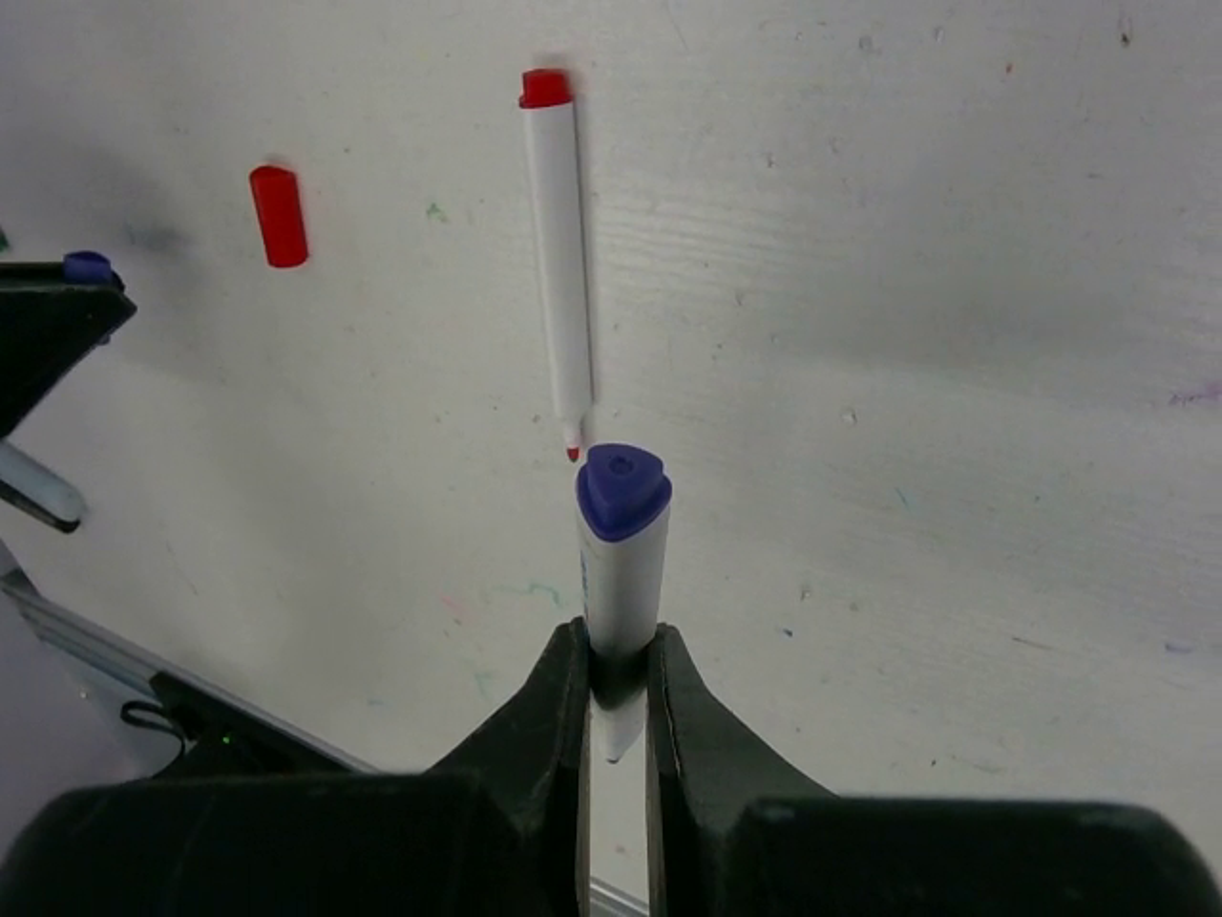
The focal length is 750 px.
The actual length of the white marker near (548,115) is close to 10.8 centimeters.
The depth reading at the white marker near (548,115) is 17.6 centimeters.
